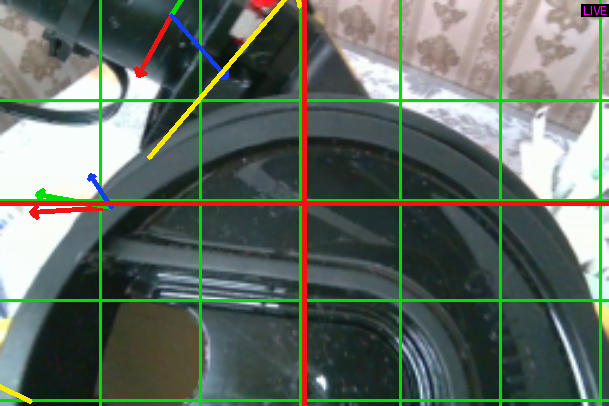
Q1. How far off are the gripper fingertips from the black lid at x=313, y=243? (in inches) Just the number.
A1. 1.0

